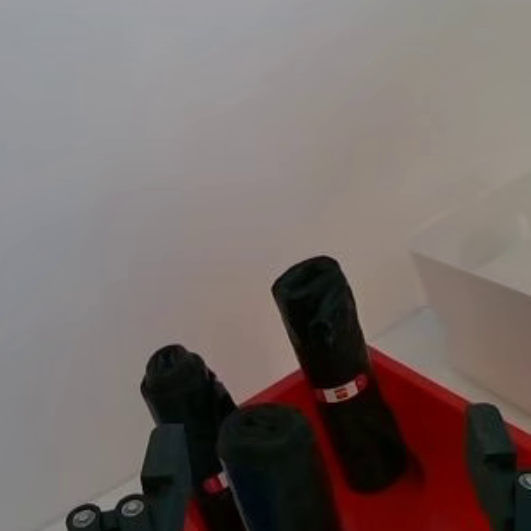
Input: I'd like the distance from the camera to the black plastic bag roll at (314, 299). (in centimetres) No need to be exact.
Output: 39 cm
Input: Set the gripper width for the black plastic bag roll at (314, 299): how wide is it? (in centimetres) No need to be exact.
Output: 4 cm
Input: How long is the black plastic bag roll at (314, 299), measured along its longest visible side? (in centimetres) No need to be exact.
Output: 16 cm
